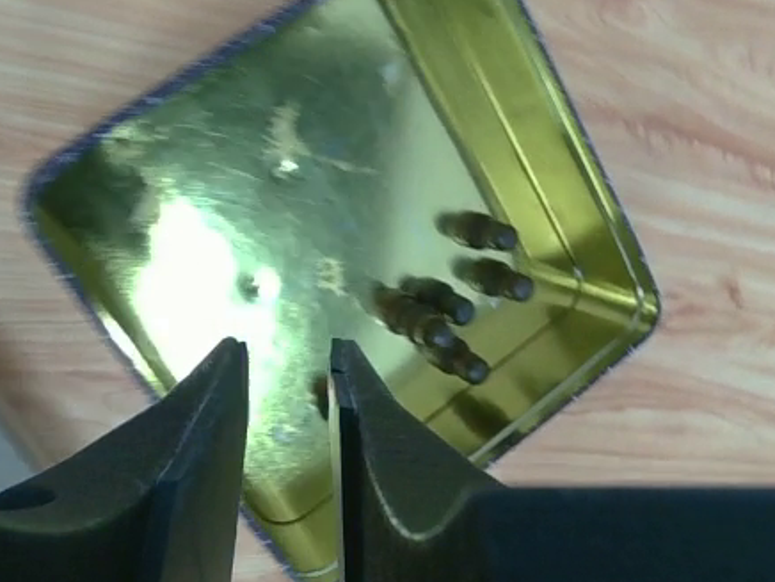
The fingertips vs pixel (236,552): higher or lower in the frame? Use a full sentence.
The fingertips are higher in the frame.
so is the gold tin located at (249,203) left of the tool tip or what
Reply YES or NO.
YES.
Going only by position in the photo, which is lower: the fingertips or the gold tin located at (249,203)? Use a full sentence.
In the photo, the fingertips appear lower than the gold tin located at (249,203).
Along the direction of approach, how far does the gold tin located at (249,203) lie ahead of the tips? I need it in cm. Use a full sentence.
In the pointing direction, the distance still to close between the jaws and the gold tin located at (249,203) is 11.7 cm.
